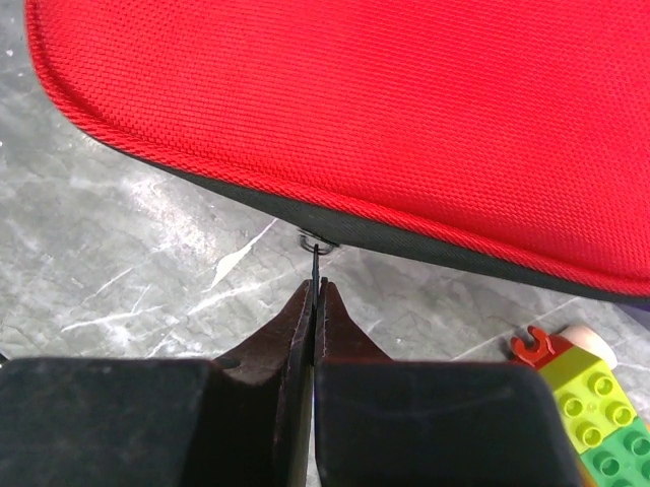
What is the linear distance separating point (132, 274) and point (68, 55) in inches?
4.88

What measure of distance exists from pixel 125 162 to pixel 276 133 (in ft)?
0.434

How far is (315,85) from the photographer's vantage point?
0.105 metres

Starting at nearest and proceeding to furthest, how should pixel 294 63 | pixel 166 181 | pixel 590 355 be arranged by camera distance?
pixel 294 63 < pixel 590 355 < pixel 166 181

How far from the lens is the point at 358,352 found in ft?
0.267

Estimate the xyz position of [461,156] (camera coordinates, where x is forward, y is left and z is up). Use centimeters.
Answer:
(10.9, -3.5, 2.3)

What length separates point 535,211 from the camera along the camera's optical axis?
0.112 m

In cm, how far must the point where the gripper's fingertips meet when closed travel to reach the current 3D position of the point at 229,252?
7.6

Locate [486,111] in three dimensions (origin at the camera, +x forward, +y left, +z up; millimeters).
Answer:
(111, -43, 36)

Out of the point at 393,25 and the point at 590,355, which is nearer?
the point at 393,25

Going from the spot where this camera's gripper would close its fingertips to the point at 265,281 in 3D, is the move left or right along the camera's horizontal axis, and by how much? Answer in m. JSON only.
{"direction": "left", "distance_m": 0.030}

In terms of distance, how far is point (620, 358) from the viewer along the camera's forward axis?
0.222m

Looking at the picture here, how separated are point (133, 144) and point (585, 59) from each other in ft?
0.418

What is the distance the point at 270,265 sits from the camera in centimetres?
20.8

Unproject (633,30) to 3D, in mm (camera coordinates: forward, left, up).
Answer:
(115, -87, 61)

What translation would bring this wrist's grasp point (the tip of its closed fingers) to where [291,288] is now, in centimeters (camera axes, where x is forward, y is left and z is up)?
(6.0, 1.6, -0.6)

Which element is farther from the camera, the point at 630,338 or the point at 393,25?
the point at 630,338

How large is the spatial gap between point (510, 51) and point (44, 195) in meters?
0.217

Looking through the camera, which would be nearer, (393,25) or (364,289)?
(393,25)

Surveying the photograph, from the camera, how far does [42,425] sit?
0.030m

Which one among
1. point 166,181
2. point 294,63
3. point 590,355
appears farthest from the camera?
point 166,181

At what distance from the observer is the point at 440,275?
0.213 metres

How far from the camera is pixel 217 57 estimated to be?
0.105 meters

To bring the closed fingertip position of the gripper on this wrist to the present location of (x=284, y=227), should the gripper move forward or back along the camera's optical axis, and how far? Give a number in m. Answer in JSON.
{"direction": "forward", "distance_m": 0.058}

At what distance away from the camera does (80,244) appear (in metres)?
0.202

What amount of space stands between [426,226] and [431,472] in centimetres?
8.6

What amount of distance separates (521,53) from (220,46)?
0.275ft
